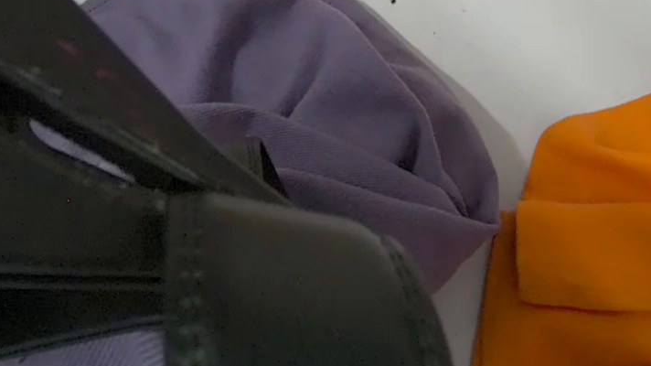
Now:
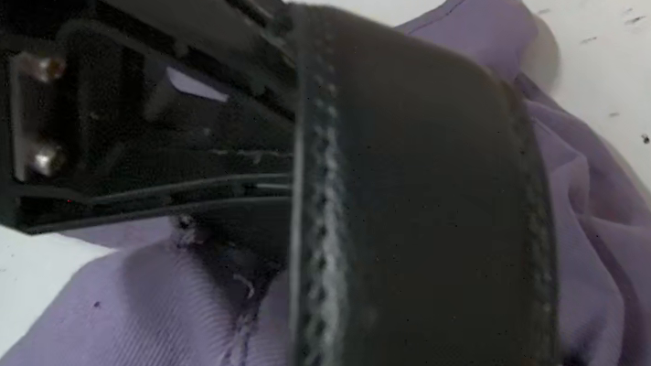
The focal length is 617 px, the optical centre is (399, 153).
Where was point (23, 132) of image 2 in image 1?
moved
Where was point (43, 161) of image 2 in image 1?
moved
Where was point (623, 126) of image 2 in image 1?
out of view
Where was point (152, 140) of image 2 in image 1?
moved
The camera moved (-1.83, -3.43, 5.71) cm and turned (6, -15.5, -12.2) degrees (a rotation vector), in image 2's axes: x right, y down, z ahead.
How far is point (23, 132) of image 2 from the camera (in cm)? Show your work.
Same point in image 1: it moved, so can't triangulate
Depth ≈ 11.5 cm
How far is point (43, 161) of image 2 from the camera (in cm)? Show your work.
Same point in image 1: it moved, so can't triangulate
Depth ≈ 12.0 cm
